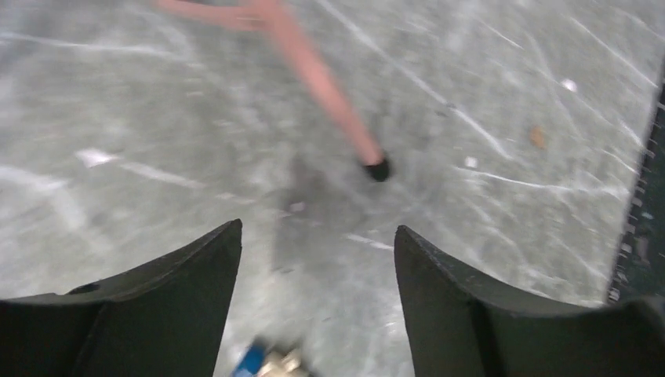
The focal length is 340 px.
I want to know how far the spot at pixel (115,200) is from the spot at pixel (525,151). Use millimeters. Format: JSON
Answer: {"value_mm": 326}
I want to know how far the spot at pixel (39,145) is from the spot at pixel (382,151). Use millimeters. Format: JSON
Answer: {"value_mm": 268}
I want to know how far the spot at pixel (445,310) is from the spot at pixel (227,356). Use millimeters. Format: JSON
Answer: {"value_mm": 223}
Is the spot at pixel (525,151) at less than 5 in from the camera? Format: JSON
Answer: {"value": false}
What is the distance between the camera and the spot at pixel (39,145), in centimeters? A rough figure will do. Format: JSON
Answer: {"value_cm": 26}
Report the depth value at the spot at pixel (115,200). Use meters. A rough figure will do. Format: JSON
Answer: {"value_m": 0.26}
